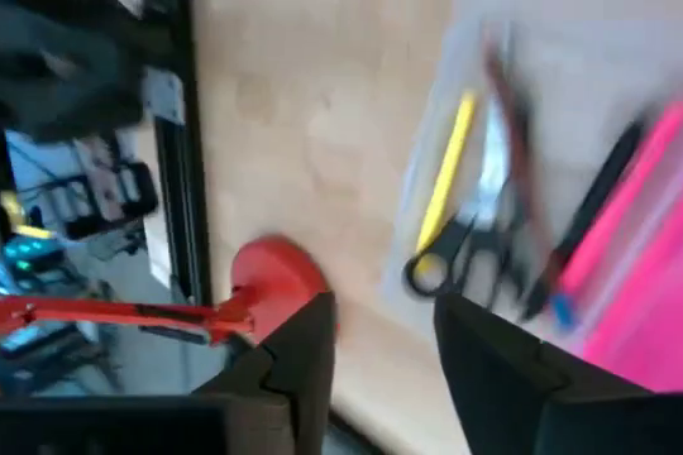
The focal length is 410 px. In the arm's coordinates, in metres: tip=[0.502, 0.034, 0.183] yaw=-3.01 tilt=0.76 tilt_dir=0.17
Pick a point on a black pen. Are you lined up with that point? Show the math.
Black pen: pixel (596, 190)
Spot straight below the gripper: (579, 179)
Offset right in the picture ~ 0.010 m
Offset up in the picture ~ -0.003 m
Picture right, in the arm's axes = (cos(yaw), sin(yaw)) = (cos(-3.01), sin(-3.01)) = (-0.991, -0.131)
Picture up, in the arm's axes = (-sin(yaw), cos(yaw)) = (0.131, -0.991)
Move = offset right * picture right + offset up * picture up = 0.010 * (-0.991, -0.131) + (-0.003) * (0.131, -0.991) = (-0.010, 0.002) m
Goal = tip + move = (0.502, 0.034) + (-0.010, 0.002) = (0.492, 0.036) m
Length of the move = sqrt((-0.010)**2 + 0.002**2) = 0.010 m
Lined up (within 0.02 m)? 0.010 < 0.02, so yes
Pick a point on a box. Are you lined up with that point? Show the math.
Box: pixel (644, 76)
Spot straight below the gripper: (579, 179)
Offset right in the picture ~ 0.018 m
Offset up in the picture ~ 0.055 m
Picture right, in the arm's axes = (cos(yaw), sin(yaw)) = (cos(-3.01), sin(-3.01)) = (-0.991, -0.131)
Picture up, in the arm's axes = (-sin(yaw), cos(yaw)) = (0.131, -0.991)
Move = offset right * picture right + offset up * picture up = 0.018 * (-0.991, -0.131) + 0.055 * (0.131, -0.991) = (-0.011, -0.057) m
Goal = tip + move = (0.502, 0.034) + (-0.011, -0.057) = (0.491, -0.023) m
Length of the move = sqrt((-0.011)**2 + (-0.057)**2) = 0.058 m
Lined up (within 0.02 m)? 0.058 >= 0.02, so no
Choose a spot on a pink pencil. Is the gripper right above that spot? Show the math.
Pink pencil: pixel (630, 195)
Spot straight below the gripper: (579, 179)
Offset right in the picture ~ 0.026 m
Offset up in the picture ~ -0.003 m
Picture right, in the arm's axes = (cos(yaw), sin(yaw)) = (cos(-3.01), sin(-3.01)) = (-0.991, -0.131)
Picture up, in the arm's axes = (-sin(yaw), cos(yaw)) = (0.131, -0.991)
Move = offset right * picture right + offset up * picture up = 0.026 * (-0.991, -0.131) + (-0.003) * (0.131, -0.991) = (-0.026, 0.000) m
Goal = tip + move = (0.502, 0.034) + (-0.026, 0.000) = (0.476, 0.034) m
Length of the move = sqrt((-0.026)**2 + 0.000**2) = 0.026 m
Lined up (within 0.02 m)? 0.026 >= 0.02, so no
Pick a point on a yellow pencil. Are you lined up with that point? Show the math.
Yellow pencil: pixel (448, 166)
Spot straight below the gripper: (579, 179)
Offset right in the picture ~ -0.080 m
Offset up in the picture ~ -0.003 m
Picture right, in the arm's axes = (cos(yaw), sin(yaw)) = (cos(-3.01), sin(-3.01)) = (-0.991, -0.131)
Picture up, in the arm's axes = (-sin(yaw), cos(yaw)) = (0.131, -0.991)
Move = offset right * picture right + offset up * picture up = -0.080 * (-0.991, -0.131) + (-0.003) * (0.131, -0.991) = (0.079, 0.013) m
Goal = tip + move = (0.502, 0.034) + (0.079, 0.013) = (0.581, 0.047) m
Length of the move = sqrt(0.079**2 + 0.013**2) = 0.080 m
Lined up (within 0.02 m)? 0.080 >= 0.02, so no
